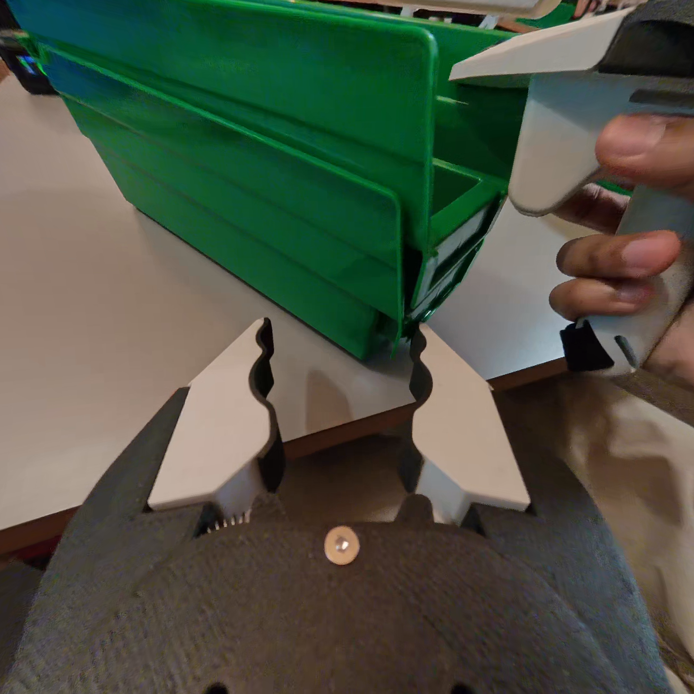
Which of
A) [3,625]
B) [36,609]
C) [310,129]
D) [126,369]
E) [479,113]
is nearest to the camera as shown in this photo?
[36,609]

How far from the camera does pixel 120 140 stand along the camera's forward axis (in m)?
0.186

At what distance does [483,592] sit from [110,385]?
0.627ft

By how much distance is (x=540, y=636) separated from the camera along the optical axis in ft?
0.134

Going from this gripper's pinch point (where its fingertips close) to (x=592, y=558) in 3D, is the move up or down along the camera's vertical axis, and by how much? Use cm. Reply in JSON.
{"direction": "down", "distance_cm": 5.2}

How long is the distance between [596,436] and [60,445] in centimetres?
39.6

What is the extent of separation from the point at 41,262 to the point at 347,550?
0.952 feet

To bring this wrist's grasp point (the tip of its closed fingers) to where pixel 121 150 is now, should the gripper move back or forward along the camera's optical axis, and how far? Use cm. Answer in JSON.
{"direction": "forward", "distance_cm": 4.1}

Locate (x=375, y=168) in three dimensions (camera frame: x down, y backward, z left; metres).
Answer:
(-0.056, -0.091, -0.009)

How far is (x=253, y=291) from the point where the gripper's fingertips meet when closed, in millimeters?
95

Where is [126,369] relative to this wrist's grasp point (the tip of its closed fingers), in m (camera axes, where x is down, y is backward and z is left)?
(0.027, -0.015, 0.127)

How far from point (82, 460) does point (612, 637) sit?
189 millimetres

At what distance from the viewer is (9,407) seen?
5.85 inches

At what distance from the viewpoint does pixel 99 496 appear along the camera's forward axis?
0.061 m

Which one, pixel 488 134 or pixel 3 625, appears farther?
pixel 3 625

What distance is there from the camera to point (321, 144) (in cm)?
9.7

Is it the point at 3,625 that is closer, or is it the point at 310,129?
the point at 310,129

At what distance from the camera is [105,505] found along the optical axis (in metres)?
0.060

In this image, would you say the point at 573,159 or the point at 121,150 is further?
the point at 121,150

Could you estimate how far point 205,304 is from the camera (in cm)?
20.1

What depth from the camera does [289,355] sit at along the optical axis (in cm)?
18.4

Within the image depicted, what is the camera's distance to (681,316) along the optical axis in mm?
126

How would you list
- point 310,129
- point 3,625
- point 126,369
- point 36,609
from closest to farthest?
point 36,609 < point 310,129 < point 126,369 < point 3,625

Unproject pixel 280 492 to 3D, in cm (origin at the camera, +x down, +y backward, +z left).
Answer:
(7.4, -14.9, 3.4)

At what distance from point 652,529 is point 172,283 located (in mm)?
417

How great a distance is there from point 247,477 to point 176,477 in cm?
1.5

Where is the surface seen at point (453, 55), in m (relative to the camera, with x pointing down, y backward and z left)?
(-0.138, -0.138, -0.050)
